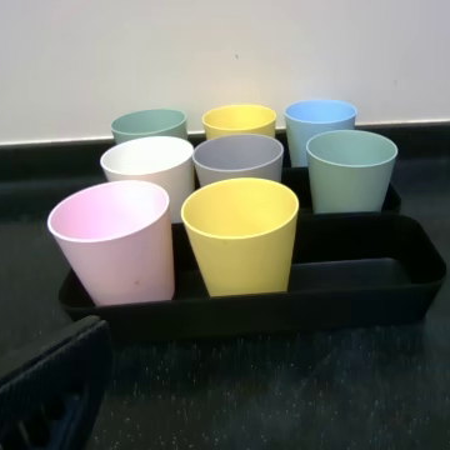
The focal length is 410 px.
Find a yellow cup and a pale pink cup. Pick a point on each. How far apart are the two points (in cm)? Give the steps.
Yellow cup: pixel (239, 211), depth ≈ 30.4 cm
Pale pink cup: pixel (109, 224), depth ≈ 29.8 cm
Difference in the image plane ≈ 9.6 cm
Depth difference = 30.4 − 29.8 = 0.6 cm
Straight-line distance = √(difference in the image plane² + depth difference²) = √(9.6² + 0.6²) = 9.6 cm
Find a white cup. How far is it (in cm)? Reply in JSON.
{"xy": [150, 160], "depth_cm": 36.0}
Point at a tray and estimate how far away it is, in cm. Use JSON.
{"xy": [368, 268], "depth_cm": 34.2}
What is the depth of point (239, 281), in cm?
26.2
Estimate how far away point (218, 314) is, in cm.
26.7
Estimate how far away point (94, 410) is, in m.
0.091
